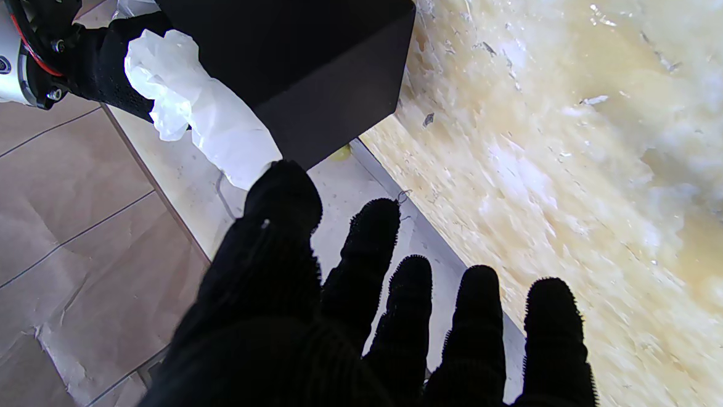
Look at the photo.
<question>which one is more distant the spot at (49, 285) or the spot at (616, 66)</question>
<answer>The spot at (49, 285)</answer>
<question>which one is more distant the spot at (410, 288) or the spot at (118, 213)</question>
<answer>The spot at (118, 213)</answer>
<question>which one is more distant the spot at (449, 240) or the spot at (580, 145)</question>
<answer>The spot at (449, 240)</answer>
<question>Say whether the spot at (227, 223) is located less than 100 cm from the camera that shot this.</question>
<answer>Yes</answer>
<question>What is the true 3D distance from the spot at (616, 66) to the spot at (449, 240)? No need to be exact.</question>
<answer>37 cm</answer>
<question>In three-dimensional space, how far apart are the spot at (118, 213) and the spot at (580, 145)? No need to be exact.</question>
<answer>62 cm</answer>
